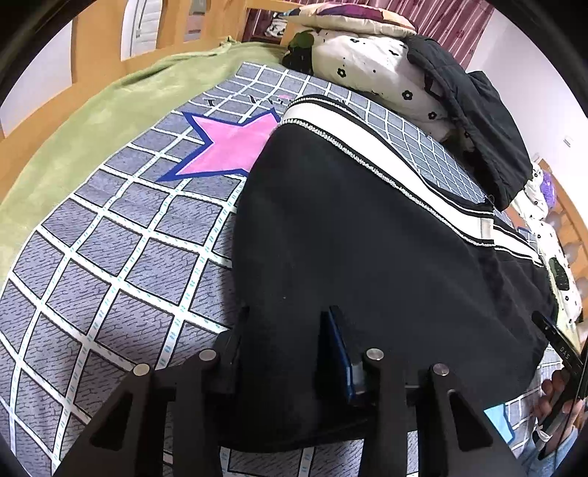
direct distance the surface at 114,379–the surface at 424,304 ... 18.3 cm.
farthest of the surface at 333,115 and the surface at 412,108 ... The surface at 412,108.
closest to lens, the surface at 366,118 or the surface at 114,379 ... The surface at 114,379.
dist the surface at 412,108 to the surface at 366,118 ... 20.3 cm.
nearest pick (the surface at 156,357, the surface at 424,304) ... The surface at 156,357.
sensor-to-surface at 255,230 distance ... 11.3 cm.
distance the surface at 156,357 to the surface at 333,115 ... 20.1 cm.
